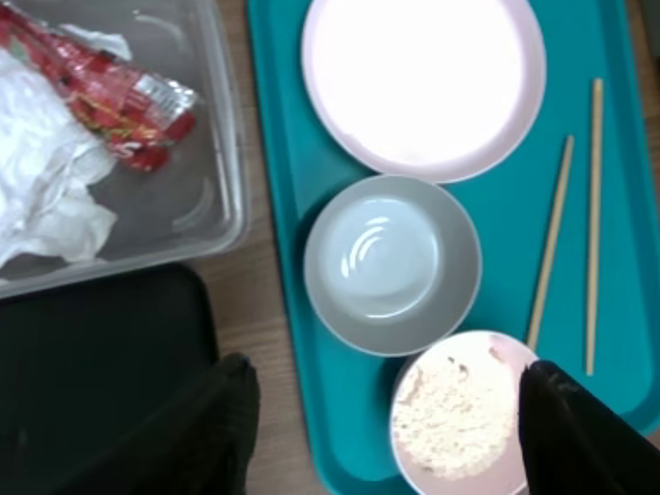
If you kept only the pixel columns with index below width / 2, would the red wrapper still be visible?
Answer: yes
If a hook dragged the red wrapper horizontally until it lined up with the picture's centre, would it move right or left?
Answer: right
